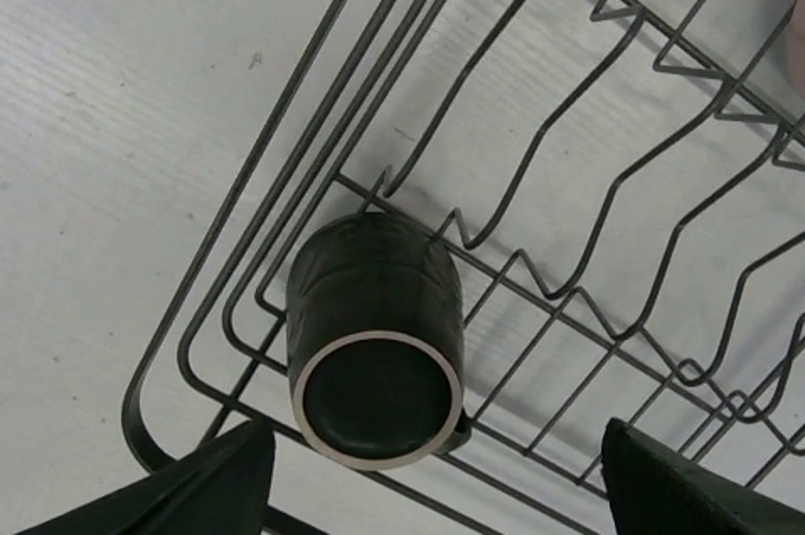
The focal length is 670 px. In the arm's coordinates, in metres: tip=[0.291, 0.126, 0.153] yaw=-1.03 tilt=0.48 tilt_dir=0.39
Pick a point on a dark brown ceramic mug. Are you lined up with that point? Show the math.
Dark brown ceramic mug: pixel (374, 290)
Spot straight below the gripper: (416, 307)
Error right in the image ≈ -0.012 m
Error up in the image ≈ 0.003 m
Image right, in the arm's axes = (cos(yaw), sin(yaw)) = (cos(-1.03), sin(-1.03)) = (0.515, -0.857)
Image up, in the arm's axes = (-sin(yaw), cos(yaw)) = (0.857, 0.515)
Move = error right × image right + error up × image up = -0.012 × (0.515, -0.857) + 0.003 × (0.857, 0.515) = (-0.004, 0.012) m
New position = tip + move = (0.291, 0.126) + (-0.004, 0.012) = (0.287, 0.138) m
Length of the move = √((-0.004)² + 0.012²) = 0.013 m
Lined up (within 0.02 m)? 0.013 < 0.02, so yes
